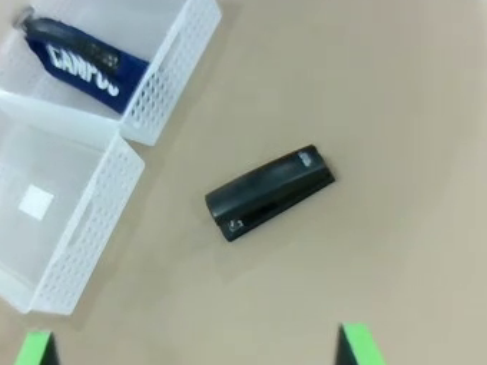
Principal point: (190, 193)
What are the camera-frame x, y, z coordinates of the small white sticker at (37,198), in inches? The axes are x right, y down, z forward.
(-7.7, 0.2, 25.5)
Relative to the camera, what is the 3D location of the black stapler? Give three values in inches along the axes x right, y down, z forward.
(2.3, 0.1, 18.0)
